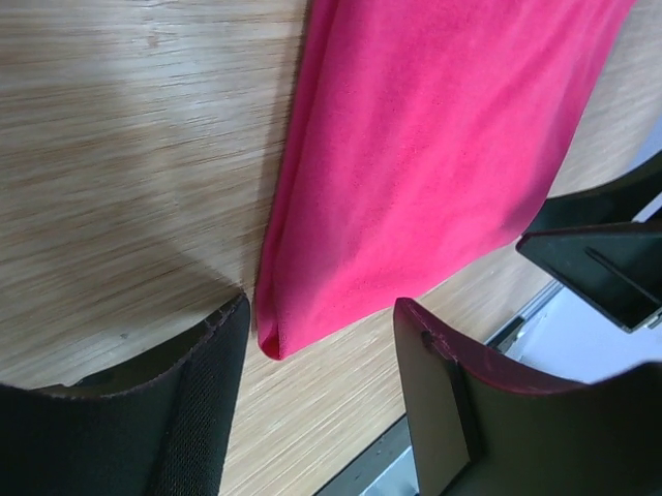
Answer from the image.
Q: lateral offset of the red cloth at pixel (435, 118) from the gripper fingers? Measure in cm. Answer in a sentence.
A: The lateral move that lines the hand up with the red cloth at pixel (435, 118) is 4.2 cm to the right.
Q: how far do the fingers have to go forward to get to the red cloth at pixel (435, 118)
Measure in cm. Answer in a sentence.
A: The red cloth at pixel (435, 118) lies ahead of the gripper tips, along the gripper axis, by 5.1 cm.
